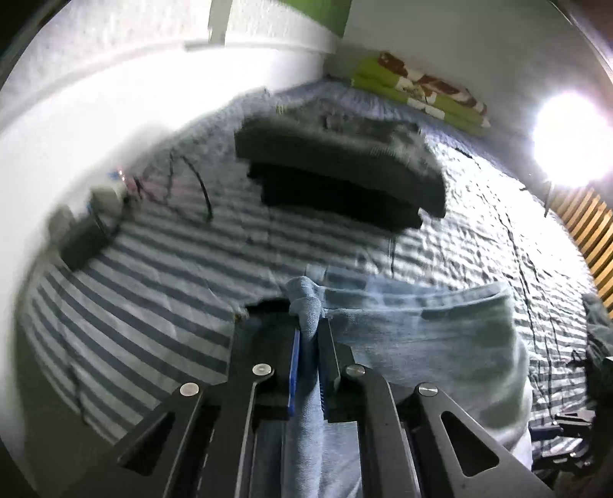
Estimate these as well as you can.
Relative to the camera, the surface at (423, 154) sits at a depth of 26.6 cm.
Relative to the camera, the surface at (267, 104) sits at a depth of 58.9 cm.
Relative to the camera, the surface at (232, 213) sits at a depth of 28.1 cm.
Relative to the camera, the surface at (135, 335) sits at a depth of 16.5 cm.
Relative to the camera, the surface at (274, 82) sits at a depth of 75.3 cm.
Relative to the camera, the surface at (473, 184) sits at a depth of 48.2 cm.
